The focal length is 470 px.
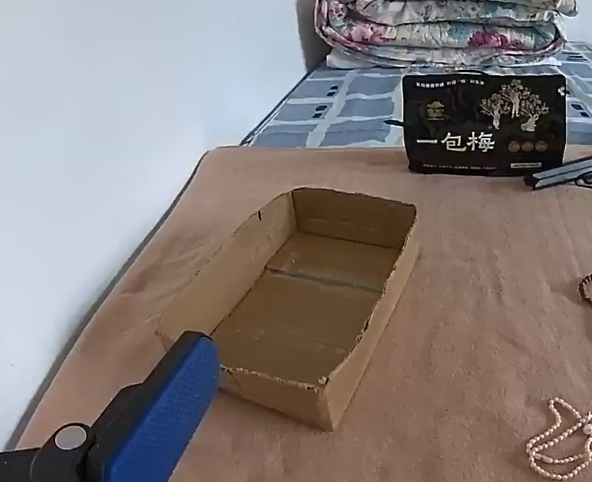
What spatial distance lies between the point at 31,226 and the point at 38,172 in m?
0.057

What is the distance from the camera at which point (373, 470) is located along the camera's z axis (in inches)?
12.87

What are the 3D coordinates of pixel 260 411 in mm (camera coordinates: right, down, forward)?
(-36, 146, 392)

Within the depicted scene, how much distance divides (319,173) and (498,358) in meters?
0.428

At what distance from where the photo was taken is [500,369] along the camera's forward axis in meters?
0.375

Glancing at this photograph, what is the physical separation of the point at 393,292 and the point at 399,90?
2.522 feet

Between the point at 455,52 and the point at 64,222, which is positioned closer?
the point at 64,222

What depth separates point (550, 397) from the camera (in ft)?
1.103

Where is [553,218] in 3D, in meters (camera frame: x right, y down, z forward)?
(0.326, -0.026, 0.540)

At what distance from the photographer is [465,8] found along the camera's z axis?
44.69 inches

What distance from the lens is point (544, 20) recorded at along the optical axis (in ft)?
3.535

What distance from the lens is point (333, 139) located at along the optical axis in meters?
0.872

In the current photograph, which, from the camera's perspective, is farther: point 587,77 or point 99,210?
point 587,77

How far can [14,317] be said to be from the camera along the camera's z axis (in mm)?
433

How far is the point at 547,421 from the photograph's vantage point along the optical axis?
0.320 metres

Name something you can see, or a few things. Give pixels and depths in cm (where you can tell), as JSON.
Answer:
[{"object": "empty cardboard box", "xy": [300, 303], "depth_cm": 48.6}, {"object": "pearl necklace", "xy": [564, 446]}, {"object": "folded quilt", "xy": [445, 11], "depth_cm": 115.5}, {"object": "black snack bag", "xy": [485, 133], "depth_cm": 62.3}]

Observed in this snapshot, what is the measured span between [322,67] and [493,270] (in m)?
1.047

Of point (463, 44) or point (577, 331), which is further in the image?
point (463, 44)
